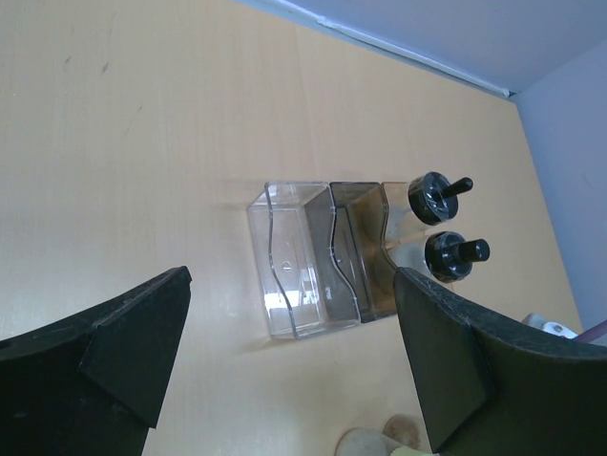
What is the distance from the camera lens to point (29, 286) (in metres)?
0.31

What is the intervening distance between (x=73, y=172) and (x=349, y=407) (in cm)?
38.4

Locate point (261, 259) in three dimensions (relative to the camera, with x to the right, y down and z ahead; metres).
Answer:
(-0.047, 0.036, 0.426)

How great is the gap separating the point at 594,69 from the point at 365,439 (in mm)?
842

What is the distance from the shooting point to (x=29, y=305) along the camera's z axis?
0.31 m

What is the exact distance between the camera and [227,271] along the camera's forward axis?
15.80 inches

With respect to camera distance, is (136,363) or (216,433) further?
(216,433)

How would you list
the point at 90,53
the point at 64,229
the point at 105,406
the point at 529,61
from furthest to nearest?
the point at 529,61 > the point at 90,53 > the point at 64,229 > the point at 105,406

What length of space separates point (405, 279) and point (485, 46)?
0.76 m

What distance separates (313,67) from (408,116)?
189 millimetres

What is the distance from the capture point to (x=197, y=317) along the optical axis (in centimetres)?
37.2

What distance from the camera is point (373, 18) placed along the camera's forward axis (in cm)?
62.5

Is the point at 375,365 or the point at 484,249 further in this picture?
the point at 375,365

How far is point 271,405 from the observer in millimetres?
383

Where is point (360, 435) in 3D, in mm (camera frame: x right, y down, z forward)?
(65, 236, 419)

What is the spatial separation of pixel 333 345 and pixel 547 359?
402mm

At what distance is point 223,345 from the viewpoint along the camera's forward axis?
0.38 meters

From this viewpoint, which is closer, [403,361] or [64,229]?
[64,229]

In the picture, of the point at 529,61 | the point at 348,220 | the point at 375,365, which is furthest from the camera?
the point at 529,61

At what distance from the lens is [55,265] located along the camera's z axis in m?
0.33

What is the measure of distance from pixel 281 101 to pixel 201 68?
10.9 centimetres

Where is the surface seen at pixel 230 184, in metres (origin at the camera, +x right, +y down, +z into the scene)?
(-0.084, -0.051, 0.432)

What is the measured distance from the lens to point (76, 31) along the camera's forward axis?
39.3 centimetres
